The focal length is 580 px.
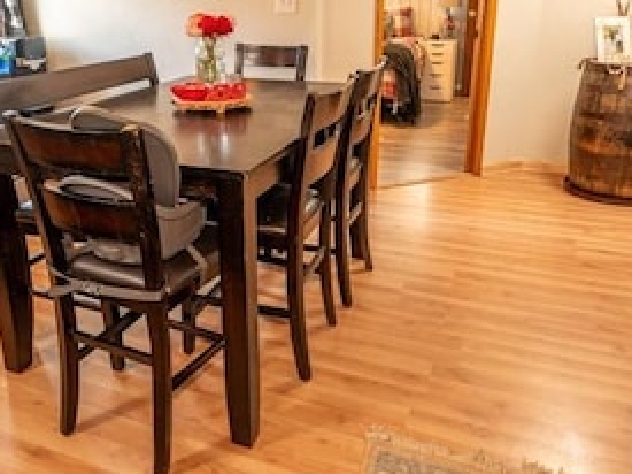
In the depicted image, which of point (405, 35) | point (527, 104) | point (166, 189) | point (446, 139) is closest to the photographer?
point (166, 189)

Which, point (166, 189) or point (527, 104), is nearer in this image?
point (166, 189)

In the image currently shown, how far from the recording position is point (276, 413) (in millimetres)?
1975

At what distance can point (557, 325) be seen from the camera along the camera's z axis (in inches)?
99.0

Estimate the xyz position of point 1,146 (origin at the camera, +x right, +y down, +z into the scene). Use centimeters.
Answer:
(-97, -28, 168)

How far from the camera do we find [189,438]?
1858 millimetres

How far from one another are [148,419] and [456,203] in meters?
2.51

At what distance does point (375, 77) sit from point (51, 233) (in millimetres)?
1311

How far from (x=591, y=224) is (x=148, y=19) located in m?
3.05

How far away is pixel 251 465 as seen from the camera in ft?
5.80

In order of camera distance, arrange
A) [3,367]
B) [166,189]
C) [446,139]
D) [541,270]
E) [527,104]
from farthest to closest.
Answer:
[446,139], [527,104], [541,270], [3,367], [166,189]

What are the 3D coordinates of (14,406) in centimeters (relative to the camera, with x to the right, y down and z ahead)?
(-103, 57, 196)

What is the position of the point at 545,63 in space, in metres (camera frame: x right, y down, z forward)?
(1.59, -1.25, 4.14)

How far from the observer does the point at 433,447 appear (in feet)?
6.13

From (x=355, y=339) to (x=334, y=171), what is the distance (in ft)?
2.22

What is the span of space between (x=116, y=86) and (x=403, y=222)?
1.83 metres

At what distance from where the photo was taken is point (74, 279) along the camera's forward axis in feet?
5.23

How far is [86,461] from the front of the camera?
1.76m

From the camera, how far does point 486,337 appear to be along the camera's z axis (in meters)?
2.42

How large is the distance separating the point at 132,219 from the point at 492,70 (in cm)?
336

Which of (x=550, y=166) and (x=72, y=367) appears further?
(x=550, y=166)

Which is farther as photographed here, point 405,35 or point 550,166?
point 405,35

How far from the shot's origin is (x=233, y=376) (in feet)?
5.66
